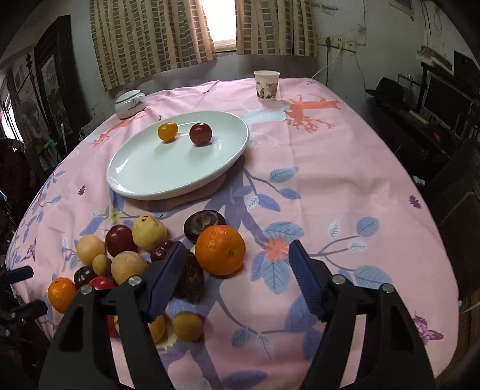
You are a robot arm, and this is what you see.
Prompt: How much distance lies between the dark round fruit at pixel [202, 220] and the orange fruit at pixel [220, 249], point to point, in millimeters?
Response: ~55 millimeters

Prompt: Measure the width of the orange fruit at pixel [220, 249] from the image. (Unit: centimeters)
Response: ~4.2 centimeters

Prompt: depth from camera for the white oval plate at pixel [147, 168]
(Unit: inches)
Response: ~11.6 inches

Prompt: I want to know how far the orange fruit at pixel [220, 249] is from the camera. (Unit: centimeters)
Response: ~14.6 centimeters

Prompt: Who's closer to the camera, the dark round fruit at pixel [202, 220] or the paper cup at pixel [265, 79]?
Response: the dark round fruit

